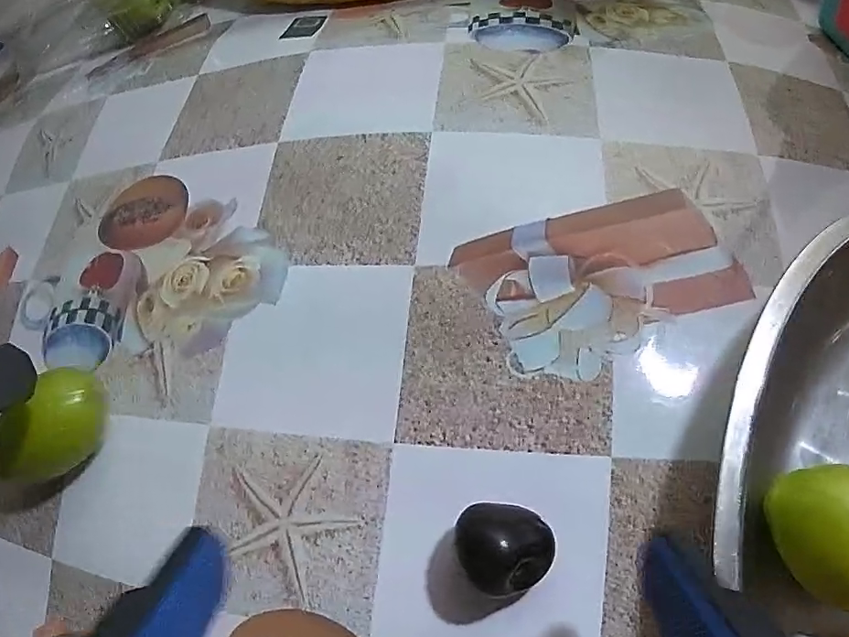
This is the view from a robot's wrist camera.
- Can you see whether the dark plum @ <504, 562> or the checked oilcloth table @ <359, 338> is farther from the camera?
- the checked oilcloth table
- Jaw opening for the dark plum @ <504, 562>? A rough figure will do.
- 3 centimetres
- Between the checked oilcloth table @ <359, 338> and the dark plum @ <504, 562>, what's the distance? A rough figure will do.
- 9 centimetres
